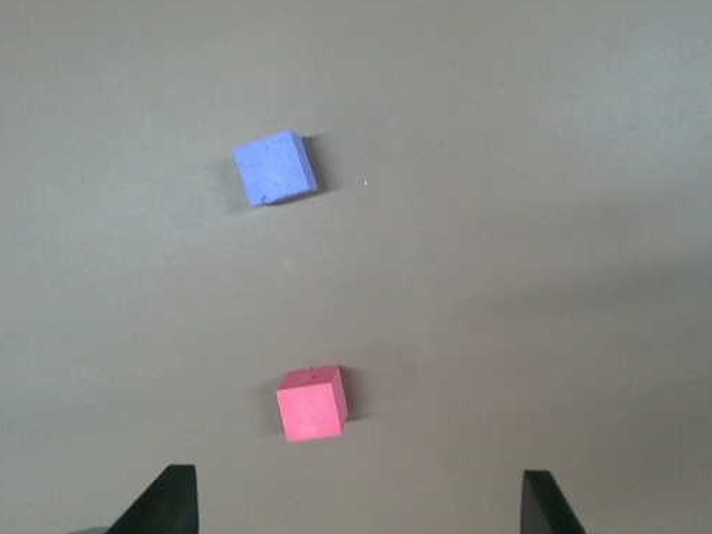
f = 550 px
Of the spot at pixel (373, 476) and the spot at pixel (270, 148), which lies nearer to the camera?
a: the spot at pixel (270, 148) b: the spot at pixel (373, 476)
a
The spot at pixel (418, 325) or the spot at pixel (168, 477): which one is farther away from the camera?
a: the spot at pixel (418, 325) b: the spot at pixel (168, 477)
a
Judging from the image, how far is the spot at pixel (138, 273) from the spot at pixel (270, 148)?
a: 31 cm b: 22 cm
b
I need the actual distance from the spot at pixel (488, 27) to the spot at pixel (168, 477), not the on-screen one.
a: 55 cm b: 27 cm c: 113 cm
a
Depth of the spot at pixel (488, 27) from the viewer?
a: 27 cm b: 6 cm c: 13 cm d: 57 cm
d
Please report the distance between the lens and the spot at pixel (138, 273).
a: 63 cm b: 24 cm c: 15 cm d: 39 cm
a
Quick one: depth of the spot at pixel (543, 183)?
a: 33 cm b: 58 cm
b
